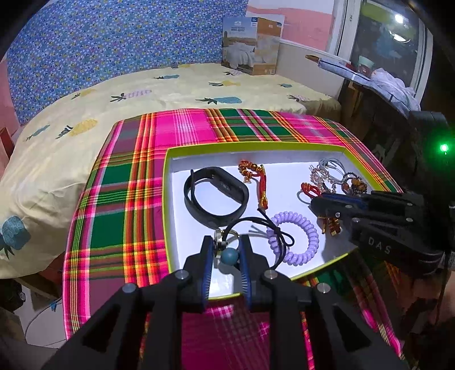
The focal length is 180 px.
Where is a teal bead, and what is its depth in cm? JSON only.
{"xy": [229, 256], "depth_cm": 11.3}
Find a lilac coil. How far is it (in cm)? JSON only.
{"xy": [293, 258], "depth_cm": 13.6}
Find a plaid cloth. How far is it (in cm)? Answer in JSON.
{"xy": [116, 239], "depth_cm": 13.2}
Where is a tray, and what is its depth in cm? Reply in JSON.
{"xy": [286, 162], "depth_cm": 23.0}
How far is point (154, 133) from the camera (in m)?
0.25
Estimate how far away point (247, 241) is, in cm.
11.3
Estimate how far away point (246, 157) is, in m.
0.21
